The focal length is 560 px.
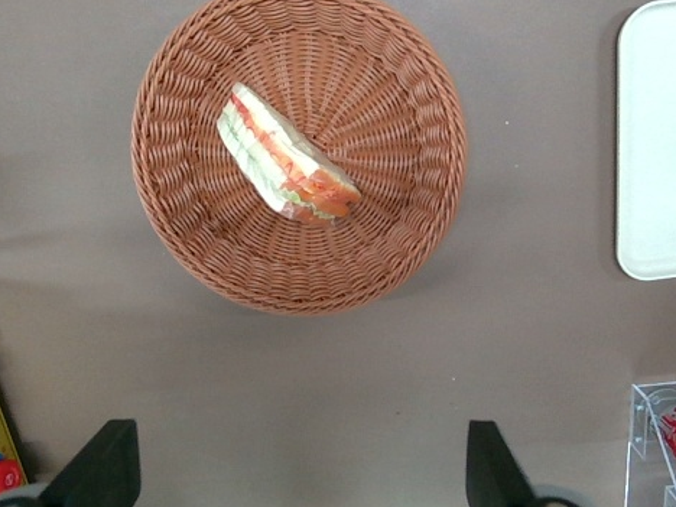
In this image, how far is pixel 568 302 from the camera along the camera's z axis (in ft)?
1.908

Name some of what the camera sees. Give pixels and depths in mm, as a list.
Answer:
- sandwich (285, 156): 433 mm
- basket (188, 236): 528 mm

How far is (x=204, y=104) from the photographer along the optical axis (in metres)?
0.523

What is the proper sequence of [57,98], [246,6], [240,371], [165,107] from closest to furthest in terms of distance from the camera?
[246,6]
[165,107]
[57,98]
[240,371]

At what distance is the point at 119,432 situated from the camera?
0.138m

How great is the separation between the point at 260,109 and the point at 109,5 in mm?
183

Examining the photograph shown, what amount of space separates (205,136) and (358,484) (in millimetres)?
424

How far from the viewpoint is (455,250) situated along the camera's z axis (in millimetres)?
569

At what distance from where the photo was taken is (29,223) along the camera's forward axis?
57.1cm

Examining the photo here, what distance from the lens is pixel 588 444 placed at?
628 mm

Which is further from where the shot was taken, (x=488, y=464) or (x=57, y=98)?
(x=57, y=98)

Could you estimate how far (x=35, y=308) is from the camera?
1.959 feet

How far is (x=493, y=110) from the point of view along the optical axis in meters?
0.529

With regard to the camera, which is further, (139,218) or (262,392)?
(262,392)

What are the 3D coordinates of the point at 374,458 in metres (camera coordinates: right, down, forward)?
(0.042, 0.234, 0.639)

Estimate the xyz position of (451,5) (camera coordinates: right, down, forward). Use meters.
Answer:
(0.103, -0.226, 0.504)

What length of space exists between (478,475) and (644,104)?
19.89 inches

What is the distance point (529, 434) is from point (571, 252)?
8.46 inches
